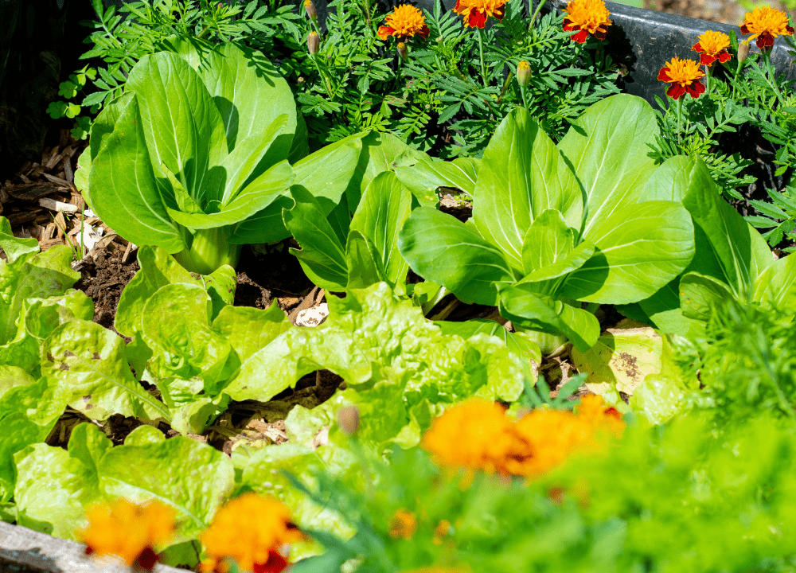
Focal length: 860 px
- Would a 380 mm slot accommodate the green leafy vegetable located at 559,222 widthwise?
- yes
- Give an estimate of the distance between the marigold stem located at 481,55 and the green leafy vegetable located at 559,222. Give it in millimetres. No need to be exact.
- 209 mm
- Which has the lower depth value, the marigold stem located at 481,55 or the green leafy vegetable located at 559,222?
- the green leafy vegetable
